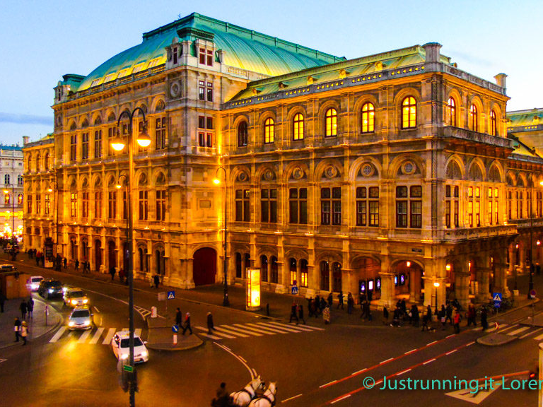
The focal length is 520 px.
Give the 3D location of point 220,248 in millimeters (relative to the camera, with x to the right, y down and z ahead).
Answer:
(-5171, 4553, 52868)

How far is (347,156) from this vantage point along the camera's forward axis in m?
41.2

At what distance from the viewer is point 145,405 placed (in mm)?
20245

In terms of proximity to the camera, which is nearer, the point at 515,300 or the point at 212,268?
the point at 515,300

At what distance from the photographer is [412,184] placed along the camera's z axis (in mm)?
37545

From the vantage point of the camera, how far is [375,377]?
76.2 ft

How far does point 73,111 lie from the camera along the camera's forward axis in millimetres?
67670

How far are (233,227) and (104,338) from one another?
2147cm

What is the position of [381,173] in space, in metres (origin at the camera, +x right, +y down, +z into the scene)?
(8.46, -2.31, 39.32)

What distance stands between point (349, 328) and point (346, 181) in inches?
492

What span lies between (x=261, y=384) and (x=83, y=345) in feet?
51.6

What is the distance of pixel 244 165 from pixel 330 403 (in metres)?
32.8

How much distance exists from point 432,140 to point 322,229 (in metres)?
12.2

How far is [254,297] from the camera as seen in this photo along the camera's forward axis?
39177mm

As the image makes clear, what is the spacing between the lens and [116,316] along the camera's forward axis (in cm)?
3810

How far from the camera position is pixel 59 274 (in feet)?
197

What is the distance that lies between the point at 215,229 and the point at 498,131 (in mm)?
28016

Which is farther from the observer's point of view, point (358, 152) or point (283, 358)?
point (358, 152)

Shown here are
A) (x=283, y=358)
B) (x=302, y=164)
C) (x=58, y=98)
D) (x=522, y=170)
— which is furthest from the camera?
(x=58, y=98)

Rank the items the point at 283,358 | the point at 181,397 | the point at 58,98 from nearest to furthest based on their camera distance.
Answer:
the point at 181,397 → the point at 283,358 → the point at 58,98

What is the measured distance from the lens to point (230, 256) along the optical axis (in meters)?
51.7

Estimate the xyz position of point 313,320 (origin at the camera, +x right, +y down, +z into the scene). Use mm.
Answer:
(2956, 8189, 36076)

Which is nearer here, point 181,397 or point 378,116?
point 181,397
